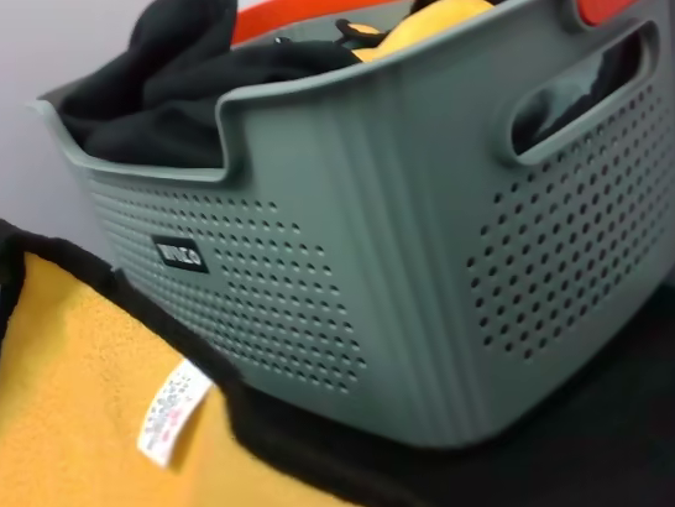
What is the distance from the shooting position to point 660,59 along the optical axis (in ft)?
1.22

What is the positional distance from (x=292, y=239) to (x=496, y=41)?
0.12 metres

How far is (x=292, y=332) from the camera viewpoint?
0.38m

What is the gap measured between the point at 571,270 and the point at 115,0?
50.6 centimetres

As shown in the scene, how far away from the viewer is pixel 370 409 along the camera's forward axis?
1.197 feet

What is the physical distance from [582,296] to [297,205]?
0.15 meters

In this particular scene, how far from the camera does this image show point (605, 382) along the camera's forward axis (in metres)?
0.37

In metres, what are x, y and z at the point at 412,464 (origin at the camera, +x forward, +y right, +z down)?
(0.356, 0.036, 0.100)

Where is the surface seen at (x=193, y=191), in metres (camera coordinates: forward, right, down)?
(0.367, -0.070, -0.031)

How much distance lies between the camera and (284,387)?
41.6 cm

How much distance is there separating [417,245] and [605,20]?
4.86 inches

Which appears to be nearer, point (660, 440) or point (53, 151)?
point (660, 440)

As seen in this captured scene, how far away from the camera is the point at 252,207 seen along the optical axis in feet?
1.10

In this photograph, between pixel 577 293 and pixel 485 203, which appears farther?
pixel 577 293

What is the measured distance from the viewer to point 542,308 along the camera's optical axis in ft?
1.14

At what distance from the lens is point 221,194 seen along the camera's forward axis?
34.9cm

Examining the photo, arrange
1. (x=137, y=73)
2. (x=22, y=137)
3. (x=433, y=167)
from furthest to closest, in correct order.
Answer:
(x=22, y=137), (x=137, y=73), (x=433, y=167)

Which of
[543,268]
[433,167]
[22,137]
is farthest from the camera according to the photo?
[22,137]

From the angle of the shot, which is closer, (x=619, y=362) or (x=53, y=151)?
(x=619, y=362)

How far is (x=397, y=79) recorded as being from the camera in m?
0.27

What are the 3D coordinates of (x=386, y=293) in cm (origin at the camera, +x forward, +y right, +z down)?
(31.3, 2.0, 1.7)

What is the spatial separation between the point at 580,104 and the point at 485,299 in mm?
107
